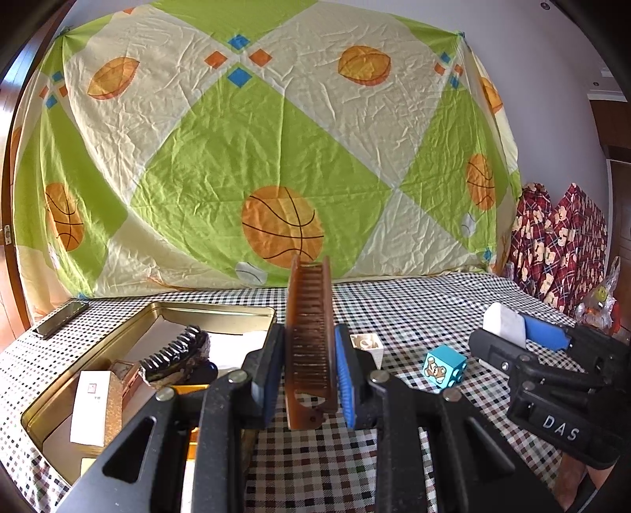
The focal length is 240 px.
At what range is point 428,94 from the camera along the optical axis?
16.63 inches

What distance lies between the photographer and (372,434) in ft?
0.552

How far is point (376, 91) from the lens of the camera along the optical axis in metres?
0.402

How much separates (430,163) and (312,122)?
0.286m

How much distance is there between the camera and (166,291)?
0.453 m

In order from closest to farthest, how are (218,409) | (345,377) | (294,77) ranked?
1. (218,409)
2. (345,377)
3. (294,77)

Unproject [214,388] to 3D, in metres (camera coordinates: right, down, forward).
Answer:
(-0.032, 0.040, 0.070)

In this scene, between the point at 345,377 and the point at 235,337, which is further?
the point at 235,337

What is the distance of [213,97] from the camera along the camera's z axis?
13.39 inches

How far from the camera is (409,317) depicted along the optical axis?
37.1 centimetres

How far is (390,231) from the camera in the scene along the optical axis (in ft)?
1.619

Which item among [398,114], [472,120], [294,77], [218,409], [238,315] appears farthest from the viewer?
[472,120]

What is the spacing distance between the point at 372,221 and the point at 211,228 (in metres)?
0.319

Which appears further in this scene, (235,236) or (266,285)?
(266,285)

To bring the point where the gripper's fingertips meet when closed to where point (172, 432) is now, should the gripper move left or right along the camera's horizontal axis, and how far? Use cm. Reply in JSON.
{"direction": "left", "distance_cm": 4.1}

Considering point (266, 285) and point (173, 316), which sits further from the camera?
point (266, 285)

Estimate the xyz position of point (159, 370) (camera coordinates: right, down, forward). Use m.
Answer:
(-0.116, 0.078, 0.151)

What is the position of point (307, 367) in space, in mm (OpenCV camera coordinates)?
(0, 46, 108)

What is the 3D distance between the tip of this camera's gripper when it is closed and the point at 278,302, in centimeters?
31.1

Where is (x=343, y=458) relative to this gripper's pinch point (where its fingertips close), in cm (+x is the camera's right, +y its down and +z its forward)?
(2.8, 11.3, 1.5)

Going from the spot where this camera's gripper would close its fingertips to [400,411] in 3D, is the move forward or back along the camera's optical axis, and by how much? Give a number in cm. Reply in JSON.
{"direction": "back", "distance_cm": 7.1}

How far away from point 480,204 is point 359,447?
0.652 metres

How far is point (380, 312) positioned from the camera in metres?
0.399

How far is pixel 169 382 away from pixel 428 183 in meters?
0.583

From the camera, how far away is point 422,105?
429mm

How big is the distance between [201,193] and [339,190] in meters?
0.261

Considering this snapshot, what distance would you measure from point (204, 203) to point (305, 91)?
0.291 metres
